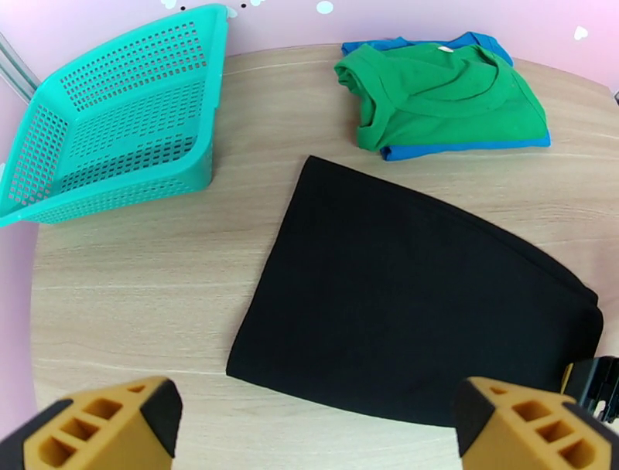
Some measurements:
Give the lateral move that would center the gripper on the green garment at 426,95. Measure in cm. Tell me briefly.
Approximately 12.0 centimetres right.

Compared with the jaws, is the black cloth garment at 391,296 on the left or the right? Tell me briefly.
Should be right.

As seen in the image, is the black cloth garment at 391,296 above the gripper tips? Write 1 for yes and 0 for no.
1.

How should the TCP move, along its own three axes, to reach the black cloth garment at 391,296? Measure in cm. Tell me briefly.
Shift 7.3 centimetres right, 9.9 centimetres down and 18.3 centimetres forward.

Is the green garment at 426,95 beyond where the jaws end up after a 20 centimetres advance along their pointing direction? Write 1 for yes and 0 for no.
1

